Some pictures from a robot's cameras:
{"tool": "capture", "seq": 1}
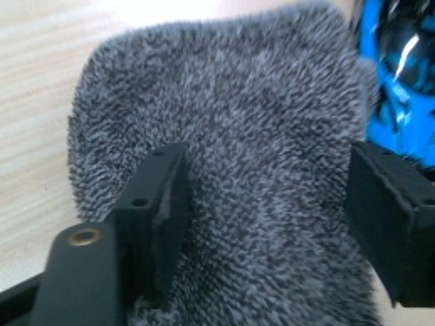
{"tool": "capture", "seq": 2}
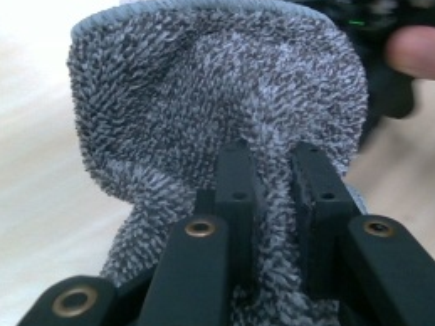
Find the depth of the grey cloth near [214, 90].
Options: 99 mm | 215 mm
99 mm
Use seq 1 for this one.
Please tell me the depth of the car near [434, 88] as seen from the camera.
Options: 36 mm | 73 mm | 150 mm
150 mm
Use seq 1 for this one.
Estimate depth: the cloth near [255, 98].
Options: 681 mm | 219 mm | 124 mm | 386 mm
124 mm
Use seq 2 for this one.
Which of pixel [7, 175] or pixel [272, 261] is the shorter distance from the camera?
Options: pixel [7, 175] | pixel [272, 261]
pixel [272, 261]
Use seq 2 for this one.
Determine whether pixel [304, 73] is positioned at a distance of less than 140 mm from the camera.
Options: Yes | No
Yes
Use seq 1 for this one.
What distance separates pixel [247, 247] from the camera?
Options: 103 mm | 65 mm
103 mm
